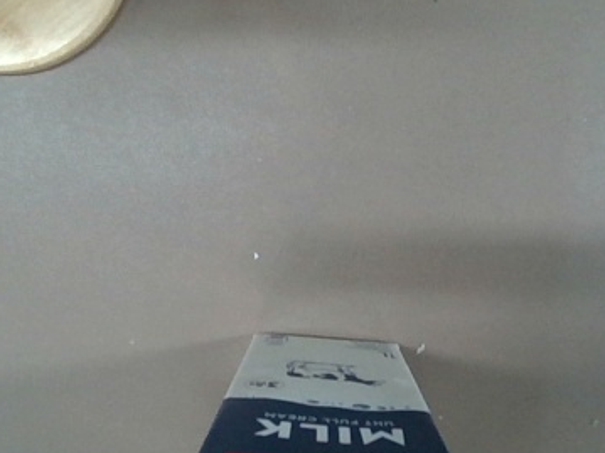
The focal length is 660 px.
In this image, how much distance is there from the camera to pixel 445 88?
1.068ft

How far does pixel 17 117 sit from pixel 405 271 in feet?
0.673

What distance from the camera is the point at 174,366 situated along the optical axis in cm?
33.5

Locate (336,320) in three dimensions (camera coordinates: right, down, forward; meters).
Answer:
(0.017, 0.049, 0.333)

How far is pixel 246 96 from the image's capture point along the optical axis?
32.7 cm

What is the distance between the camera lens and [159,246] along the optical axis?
332mm

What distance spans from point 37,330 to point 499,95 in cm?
26.1

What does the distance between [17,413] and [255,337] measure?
0.132 meters

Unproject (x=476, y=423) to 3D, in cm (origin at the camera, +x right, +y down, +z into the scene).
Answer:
(9.2, 10.4, 33.4)

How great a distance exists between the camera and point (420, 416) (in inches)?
8.52

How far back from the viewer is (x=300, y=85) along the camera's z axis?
326 millimetres

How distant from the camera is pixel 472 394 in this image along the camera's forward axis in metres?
0.333

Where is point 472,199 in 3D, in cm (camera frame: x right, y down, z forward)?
(8.6, -1.3, 32.8)

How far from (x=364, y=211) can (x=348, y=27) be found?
3.50 inches

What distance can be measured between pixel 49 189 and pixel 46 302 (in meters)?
0.057

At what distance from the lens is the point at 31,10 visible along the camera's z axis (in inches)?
12.47

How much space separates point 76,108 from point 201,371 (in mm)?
144

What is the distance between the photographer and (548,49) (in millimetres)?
324
